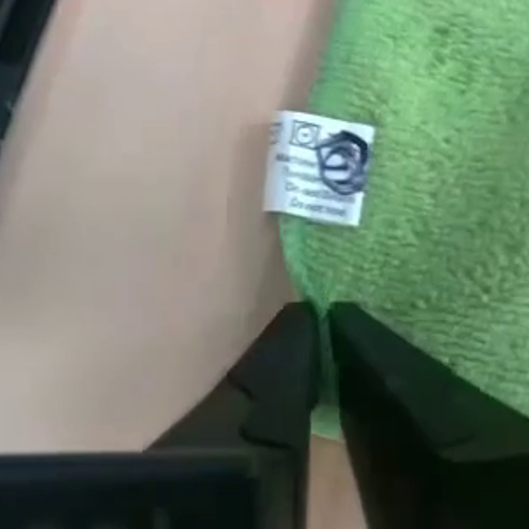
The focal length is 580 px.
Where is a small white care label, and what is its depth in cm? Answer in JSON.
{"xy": [320, 152], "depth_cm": 10.4}
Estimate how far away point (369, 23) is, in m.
0.107
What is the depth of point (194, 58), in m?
0.111
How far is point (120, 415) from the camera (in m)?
0.104
